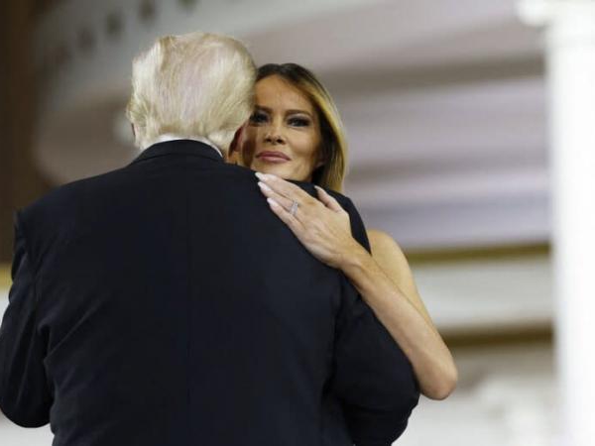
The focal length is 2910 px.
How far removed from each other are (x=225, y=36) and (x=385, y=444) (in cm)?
69

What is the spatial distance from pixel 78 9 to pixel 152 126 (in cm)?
1747

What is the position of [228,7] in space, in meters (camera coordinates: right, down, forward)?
(-0.40, -1.25, 16.90)

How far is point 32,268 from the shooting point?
14.0 feet

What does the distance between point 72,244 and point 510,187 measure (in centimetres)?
2784

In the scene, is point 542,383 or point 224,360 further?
point 542,383

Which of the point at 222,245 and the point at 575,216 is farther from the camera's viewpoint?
the point at 575,216

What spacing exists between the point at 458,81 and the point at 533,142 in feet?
29.5

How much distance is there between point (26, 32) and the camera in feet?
104

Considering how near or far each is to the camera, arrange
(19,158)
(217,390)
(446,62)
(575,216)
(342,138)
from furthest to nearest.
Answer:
(19,158) > (446,62) > (575,216) > (342,138) > (217,390)

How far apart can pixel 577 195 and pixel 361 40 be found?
2937 millimetres

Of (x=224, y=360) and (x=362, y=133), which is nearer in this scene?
(x=224, y=360)

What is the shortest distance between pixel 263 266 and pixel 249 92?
0.33 metres

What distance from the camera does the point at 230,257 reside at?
4225 mm

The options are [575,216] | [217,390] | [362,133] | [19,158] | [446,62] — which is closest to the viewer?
[217,390]

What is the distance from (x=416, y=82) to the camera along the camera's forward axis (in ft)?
62.9

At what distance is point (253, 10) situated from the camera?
1629 cm

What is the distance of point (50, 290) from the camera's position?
4239mm

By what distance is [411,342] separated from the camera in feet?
14.4

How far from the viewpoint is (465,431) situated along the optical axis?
13.8m

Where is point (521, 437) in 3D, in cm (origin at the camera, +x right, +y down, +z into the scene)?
(106, 102, 1381)

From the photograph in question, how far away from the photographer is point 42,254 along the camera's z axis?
14.1 ft

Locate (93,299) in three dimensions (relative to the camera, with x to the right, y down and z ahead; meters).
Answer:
(-0.29, 0.11, 4.20)
